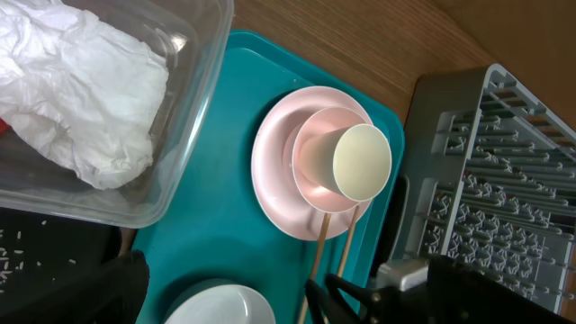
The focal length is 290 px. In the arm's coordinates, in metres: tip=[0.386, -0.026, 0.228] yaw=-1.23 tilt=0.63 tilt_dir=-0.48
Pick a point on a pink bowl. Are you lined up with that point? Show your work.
Pink bowl: pixel (313, 194)
Spot straight below the gripper: (180, 186)
Error right in the picture ≈ 0.133 m
Error up in the picture ≈ -0.010 m
Picture right, in the arm's axes = (cos(yaw), sin(yaw)) = (cos(-1.23), sin(-1.23)) = (0.334, -0.942)
Picture up, in the arm's axes = (-sin(yaw), cos(yaw)) = (0.942, 0.334)
Move = error right × picture right + error up × picture up = 0.133 × (0.334, -0.942) + (-0.010) × (0.942, 0.334) = (0.035, -0.129) m
Target = tip + move = (0.386, -0.026) + (0.035, -0.129) = (0.421, -0.155) m
Distance to move = √(0.035² + (-0.129)²) = 0.134 m
Lined up (within 0.02 m)? 0.134 ≥ 0.02, so no
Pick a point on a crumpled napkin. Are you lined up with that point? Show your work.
Crumpled napkin: pixel (81, 90)
Spot straight below the gripper: (180, 186)
Error right in the picture ≈ -0.080 m
Error up in the picture ≈ 0.083 m
Picture right, in the arm's axes = (cos(yaw), sin(yaw)) = (cos(-1.23), sin(-1.23)) = (0.334, -0.942)
Picture up, in the arm's axes = (-sin(yaw), cos(yaw)) = (0.942, 0.334)
Move = error right × picture right + error up × picture up = -0.080 × (0.334, -0.942) + 0.083 × (0.942, 0.334) = (0.051, 0.103) m
Target = tip + move = (0.386, -0.026) + (0.051, 0.103) = (0.437, 0.077) m
Distance to move = √(0.051² + 0.103²) = 0.115 m
Lined up (within 0.02 m)? 0.115 ≥ 0.02, so no
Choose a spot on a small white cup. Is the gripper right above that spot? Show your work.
Small white cup: pixel (362, 162)
Spot straight below the gripper: (180, 186)
Error right in the picture ≈ 0.156 m
Error up in the picture ≈ 0.028 m
Picture right, in the arm's axes = (cos(yaw), sin(yaw)) = (cos(-1.23), sin(-1.23)) = (0.334, -0.942)
Picture up, in the arm's axes = (-sin(yaw), cos(yaw)) = (0.942, 0.334)
Move = error right × picture right + error up × picture up = 0.156 × (0.334, -0.942) + 0.028 × (0.942, 0.334) = (0.078, -0.138) m
Target = tip + move = (0.386, -0.026) + (0.078, -0.138) = (0.464, -0.164) m
Distance to move = √(0.078² + (-0.138)²) = 0.159 m
Lined up (within 0.02 m)? 0.159 ≥ 0.02, so no
